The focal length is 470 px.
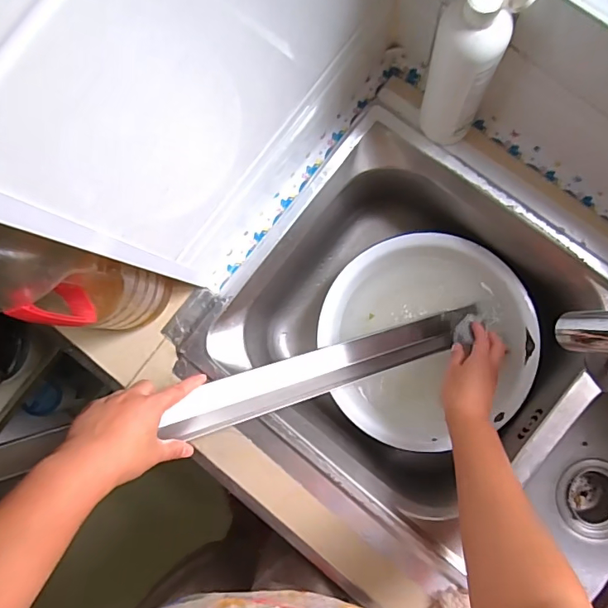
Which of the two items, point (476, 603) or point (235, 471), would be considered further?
point (235, 471)

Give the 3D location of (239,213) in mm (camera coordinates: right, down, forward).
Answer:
(-78, -111, 573)

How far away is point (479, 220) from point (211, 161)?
36.0 cm

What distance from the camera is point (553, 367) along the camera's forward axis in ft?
1.898

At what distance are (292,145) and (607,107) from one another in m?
0.329

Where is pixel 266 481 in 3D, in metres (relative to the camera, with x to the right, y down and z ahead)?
(-0.044, 0.210, 0.556)

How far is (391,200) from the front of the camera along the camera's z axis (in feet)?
2.215

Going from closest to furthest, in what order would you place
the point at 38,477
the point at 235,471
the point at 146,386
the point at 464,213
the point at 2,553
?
the point at 2,553 < the point at 38,477 < the point at 146,386 < the point at 235,471 < the point at 464,213

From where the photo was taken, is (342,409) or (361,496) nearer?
(361,496)

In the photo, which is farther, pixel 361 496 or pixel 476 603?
pixel 361 496

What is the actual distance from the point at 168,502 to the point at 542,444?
3.577 ft

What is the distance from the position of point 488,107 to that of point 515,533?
1.513 feet

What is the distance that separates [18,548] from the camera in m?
0.341

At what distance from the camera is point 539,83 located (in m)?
0.468

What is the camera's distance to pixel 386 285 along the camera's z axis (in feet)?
2.276

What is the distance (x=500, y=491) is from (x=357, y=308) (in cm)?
33.0

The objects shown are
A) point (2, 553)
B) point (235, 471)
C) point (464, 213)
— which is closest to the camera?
point (2, 553)

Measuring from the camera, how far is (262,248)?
576 mm

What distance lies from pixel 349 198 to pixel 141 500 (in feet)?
3.492

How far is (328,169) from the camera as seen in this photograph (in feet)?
1.879

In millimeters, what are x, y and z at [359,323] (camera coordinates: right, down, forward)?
(82, 29, 685)

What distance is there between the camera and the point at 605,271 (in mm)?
523

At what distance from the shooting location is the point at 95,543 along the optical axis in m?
1.240
